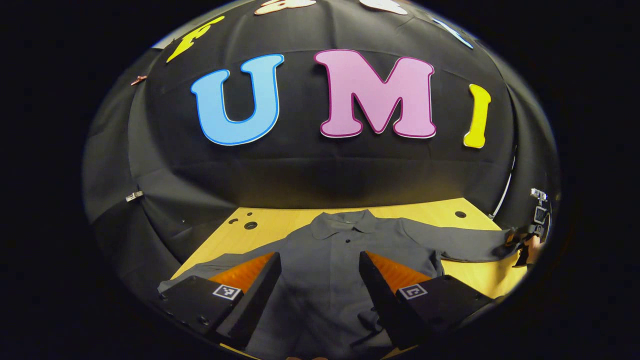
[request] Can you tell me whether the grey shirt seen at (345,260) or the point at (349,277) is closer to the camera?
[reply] the point at (349,277)
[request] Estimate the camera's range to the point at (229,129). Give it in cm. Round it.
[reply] 42cm
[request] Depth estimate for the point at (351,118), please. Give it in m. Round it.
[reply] 0.40m
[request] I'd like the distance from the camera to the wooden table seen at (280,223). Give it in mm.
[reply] 564mm
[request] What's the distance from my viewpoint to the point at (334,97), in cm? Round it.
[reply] 37cm
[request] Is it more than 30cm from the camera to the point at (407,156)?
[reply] yes
